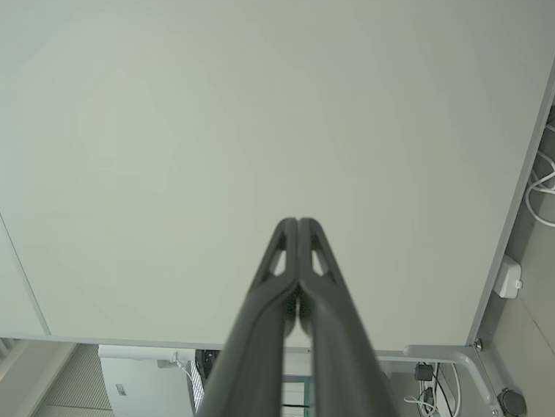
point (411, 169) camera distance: 0.728 m.
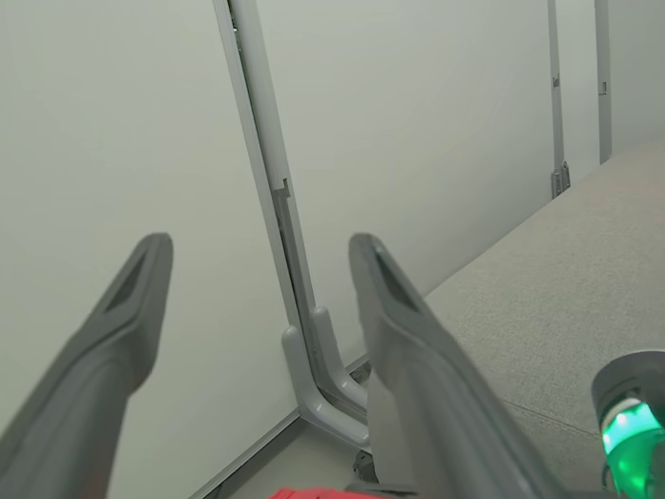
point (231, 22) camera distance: 0.677 m.
